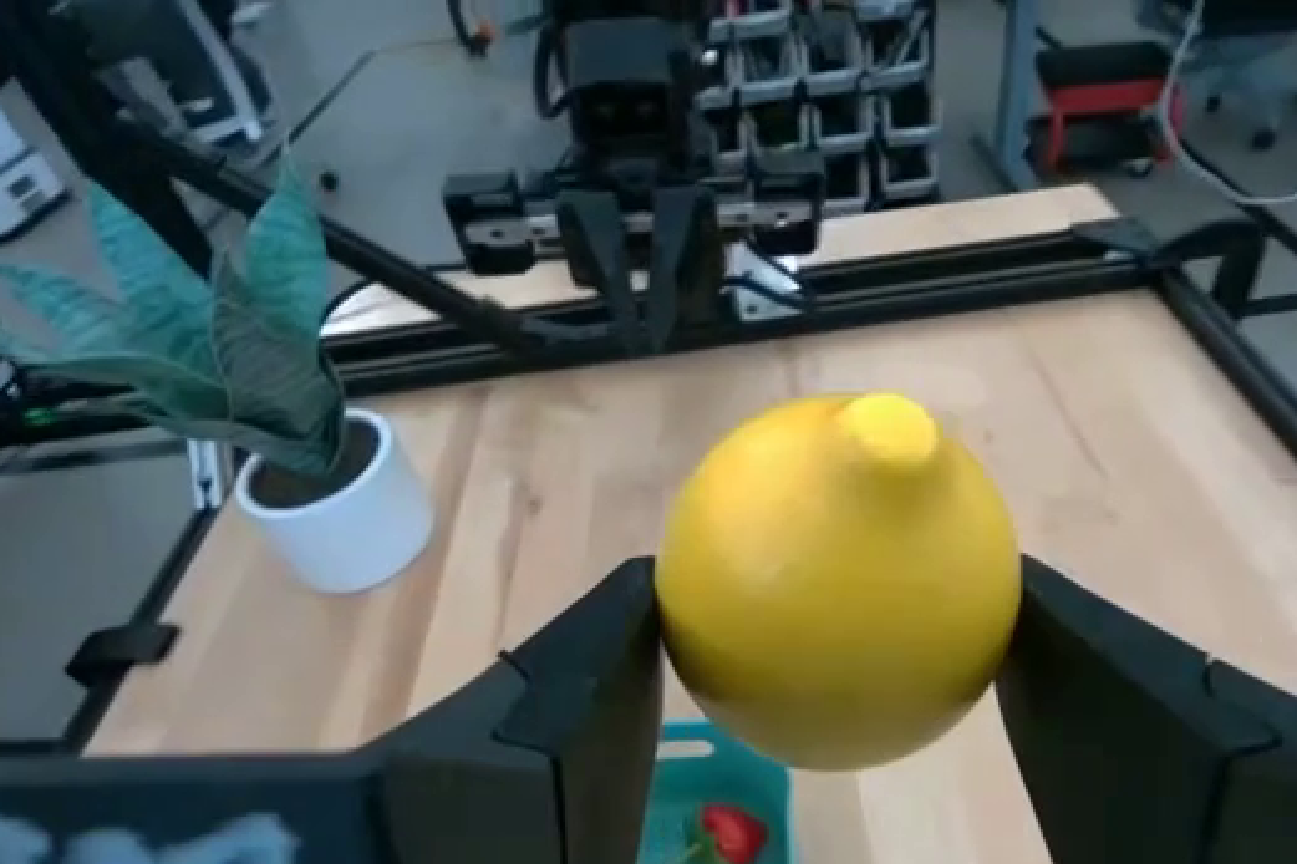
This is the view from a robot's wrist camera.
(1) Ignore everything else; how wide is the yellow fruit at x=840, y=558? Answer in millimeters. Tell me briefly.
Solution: Just about 41 millimetres.
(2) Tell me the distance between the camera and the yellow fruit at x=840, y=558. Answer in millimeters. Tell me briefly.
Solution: About 81 millimetres.
